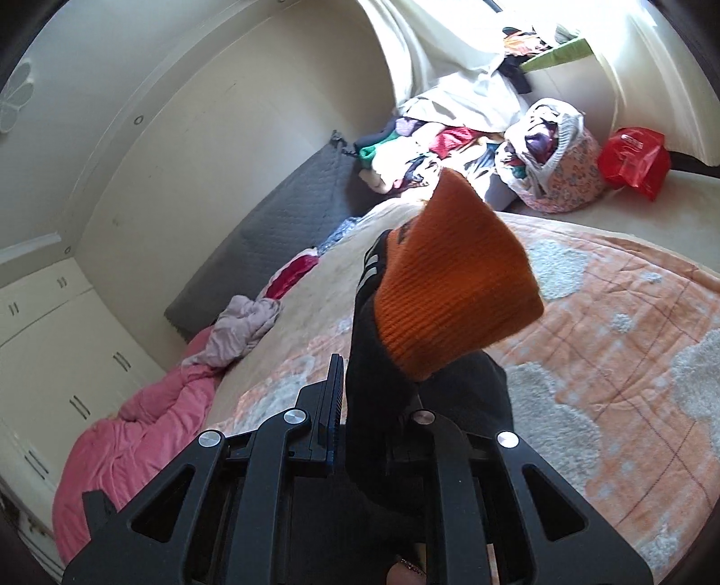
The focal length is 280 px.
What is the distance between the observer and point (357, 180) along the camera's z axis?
191.7cm

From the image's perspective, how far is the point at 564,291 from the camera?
0.738 ft

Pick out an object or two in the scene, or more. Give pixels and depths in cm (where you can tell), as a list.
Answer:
- red bag [635, 157]
- floral bag [553, 152]: 86.2 cm
- black sleeve [373, 405]: 7.7 cm

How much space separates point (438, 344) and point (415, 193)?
144.9 centimetres

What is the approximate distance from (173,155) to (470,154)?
246.3 cm

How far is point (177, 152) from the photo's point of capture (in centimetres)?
188.9

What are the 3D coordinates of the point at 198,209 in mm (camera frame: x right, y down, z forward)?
(-1419, -768, 2079)

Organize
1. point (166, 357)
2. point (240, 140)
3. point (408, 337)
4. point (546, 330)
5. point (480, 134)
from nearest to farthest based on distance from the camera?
point (408, 337)
point (546, 330)
point (480, 134)
point (240, 140)
point (166, 357)

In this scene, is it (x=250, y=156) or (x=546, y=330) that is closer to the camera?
(x=546, y=330)

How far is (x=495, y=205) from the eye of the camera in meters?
1.331

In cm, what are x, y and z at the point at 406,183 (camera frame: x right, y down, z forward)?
(27.1, -62.9, 144.8)

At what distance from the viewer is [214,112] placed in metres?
1.821

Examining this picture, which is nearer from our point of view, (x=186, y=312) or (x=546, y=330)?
(x=546, y=330)

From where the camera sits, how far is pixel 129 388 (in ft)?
6.210

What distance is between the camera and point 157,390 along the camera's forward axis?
3.157ft

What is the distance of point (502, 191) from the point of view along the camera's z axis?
1.233 metres

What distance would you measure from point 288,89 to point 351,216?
1314 millimetres

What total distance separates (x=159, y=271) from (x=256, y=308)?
172.9cm
